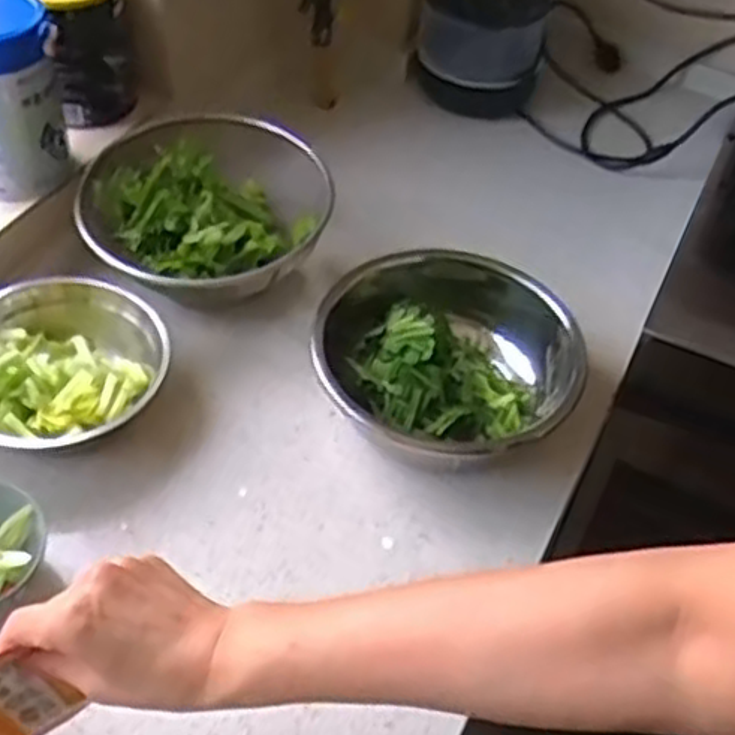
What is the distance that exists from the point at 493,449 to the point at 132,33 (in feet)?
1.917

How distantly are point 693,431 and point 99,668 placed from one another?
645mm

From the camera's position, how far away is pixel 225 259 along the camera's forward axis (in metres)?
0.910

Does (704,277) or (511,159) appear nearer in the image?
(704,277)

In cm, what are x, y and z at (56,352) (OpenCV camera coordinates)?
(-27.7, -1.3, 85.3)

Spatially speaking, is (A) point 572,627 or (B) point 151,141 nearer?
(A) point 572,627

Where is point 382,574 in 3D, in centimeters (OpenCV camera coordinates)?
(1.2, 16.8, 78.1)

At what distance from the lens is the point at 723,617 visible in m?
0.388

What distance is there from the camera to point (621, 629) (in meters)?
0.416

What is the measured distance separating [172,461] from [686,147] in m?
0.803

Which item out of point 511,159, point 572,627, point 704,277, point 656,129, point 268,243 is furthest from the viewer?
point 656,129

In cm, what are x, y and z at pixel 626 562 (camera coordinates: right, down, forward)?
(11.7, 8.8, 43.4)

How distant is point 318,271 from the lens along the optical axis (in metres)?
0.999

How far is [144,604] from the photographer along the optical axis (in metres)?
0.493

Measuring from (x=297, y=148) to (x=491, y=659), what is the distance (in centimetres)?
68.4

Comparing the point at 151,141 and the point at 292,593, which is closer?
the point at 292,593

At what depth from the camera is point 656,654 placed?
1.345 feet

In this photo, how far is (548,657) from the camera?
0.426 meters

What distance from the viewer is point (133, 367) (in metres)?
0.862

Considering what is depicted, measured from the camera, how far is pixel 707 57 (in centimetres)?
136.8

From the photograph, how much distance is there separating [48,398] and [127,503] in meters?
0.114

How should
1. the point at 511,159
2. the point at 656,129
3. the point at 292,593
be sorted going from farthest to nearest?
the point at 656,129 > the point at 511,159 > the point at 292,593
